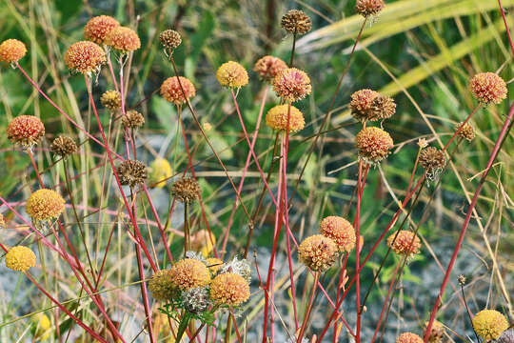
width of the round flower head @ <291, 85>	23 millimetres.
width of the wildflower @ <229, 290>	21 millimetres.
width of the spherical seed head @ <85, 57>	26 millimetres.
real distance the round flower head @ <291, 85> to the wildflower @ <229, 290>	138 millimetres.
more remote of the spherical seed head @ <85, 57> and the wildflower @ <229, 290>	The spherical seed head.
the clump of flowers @ <282, 118> size along longest axis	25 millimetres.
